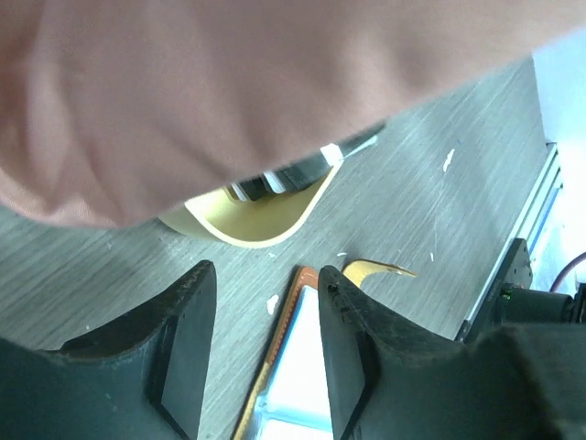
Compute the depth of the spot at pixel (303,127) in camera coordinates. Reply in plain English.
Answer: The spot at pixel (303,127) is at a depth of 2.4 inches.
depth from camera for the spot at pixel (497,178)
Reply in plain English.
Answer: The distance between the lens and the spot at pixel (497,178) is 17.7 inches.
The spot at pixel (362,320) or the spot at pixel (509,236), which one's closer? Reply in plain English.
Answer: When the spot at pixel (509,236) and the spot at pixel (362,320) are compared by distance to the camera, the closer is the spot at pixel (362,320).
